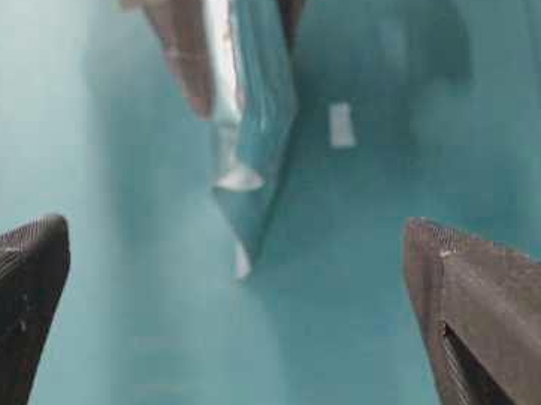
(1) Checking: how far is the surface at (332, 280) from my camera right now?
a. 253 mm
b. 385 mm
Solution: b
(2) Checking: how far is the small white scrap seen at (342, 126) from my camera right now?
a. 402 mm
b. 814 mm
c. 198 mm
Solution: a
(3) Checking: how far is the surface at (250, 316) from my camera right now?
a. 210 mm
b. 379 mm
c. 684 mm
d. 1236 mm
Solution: b
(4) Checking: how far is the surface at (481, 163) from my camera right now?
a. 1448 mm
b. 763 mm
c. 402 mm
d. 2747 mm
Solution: c
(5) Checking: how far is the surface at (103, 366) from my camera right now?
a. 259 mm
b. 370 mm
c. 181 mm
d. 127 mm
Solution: b
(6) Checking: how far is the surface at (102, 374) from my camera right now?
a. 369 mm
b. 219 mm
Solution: a
